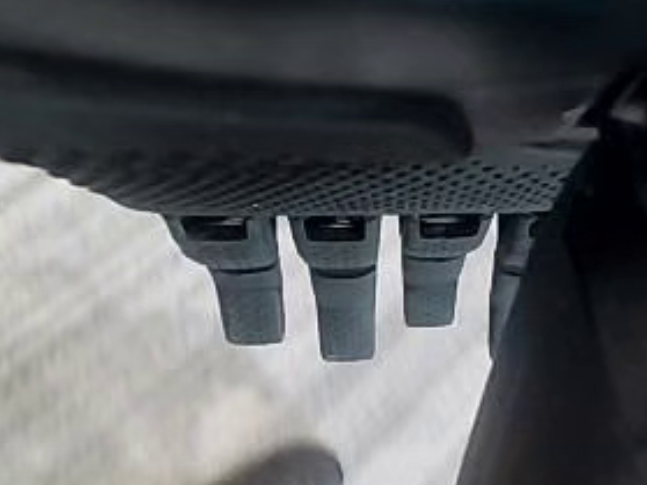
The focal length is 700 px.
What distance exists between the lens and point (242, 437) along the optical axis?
0.556 metres

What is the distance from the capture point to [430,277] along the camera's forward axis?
0.141 meters

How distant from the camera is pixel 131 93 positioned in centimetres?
6.5

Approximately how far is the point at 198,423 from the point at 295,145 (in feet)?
1.687

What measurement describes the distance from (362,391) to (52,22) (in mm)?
548

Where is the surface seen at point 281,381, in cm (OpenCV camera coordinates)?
(-3.3, 11.3, 57.1)

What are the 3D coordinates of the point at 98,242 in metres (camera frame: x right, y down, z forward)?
(-0.165, 0.002, 0.565)

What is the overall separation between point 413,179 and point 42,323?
51.2cm

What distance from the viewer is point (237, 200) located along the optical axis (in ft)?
0.313

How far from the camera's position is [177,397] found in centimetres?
55.3

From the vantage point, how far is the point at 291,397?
22.45 inches

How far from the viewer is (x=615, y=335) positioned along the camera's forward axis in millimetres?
51

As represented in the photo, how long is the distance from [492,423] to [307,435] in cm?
52.4

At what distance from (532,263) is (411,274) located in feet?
0.267

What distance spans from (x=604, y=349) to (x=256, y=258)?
0.099 meters

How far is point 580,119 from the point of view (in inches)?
2.39

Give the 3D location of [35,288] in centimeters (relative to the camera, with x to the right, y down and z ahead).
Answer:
(-20.4, 3.6, 55.1)

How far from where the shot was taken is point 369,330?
18.7 cm
